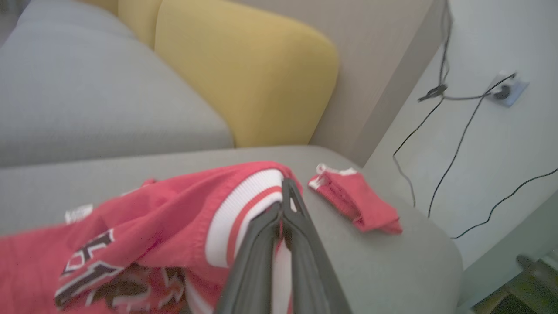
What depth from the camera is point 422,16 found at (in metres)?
0.58

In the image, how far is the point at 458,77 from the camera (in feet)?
2.35

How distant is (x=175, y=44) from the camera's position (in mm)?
1009

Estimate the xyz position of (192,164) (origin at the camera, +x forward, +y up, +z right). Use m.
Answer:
(0.403, -0.027, -0.162)

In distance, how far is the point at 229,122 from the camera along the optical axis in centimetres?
70.9

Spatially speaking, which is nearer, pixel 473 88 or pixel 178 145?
pixel 178 145

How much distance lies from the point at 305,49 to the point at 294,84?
0.349ft

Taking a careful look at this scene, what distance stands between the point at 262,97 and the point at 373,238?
443 mm

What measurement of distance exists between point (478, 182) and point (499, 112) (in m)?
0.24

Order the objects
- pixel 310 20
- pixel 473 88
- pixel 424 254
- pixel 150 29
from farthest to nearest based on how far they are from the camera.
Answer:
pixel 150 29
pixel 310 20
pixel 473 88
pixel 424 254

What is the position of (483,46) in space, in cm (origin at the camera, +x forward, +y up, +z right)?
(65.9, 33.9, 67.2)

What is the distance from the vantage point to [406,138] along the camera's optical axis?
2.781ft

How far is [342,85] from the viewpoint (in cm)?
74.5

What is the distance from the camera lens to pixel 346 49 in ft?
2.40

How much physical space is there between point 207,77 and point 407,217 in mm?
786

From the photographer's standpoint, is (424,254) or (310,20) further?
(310,20)

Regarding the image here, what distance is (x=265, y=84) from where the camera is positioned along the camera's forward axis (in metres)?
0.60

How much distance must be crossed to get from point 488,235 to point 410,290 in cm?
62.6

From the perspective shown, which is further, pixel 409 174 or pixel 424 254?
pixel 409 174

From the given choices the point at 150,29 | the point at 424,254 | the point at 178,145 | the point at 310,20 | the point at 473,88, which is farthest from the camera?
the point at 150,29

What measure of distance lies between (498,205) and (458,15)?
0.65 metres

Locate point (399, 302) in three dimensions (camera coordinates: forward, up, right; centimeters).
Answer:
(30.2, -22.2, 17.9)

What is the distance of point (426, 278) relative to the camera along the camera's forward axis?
1.186ft
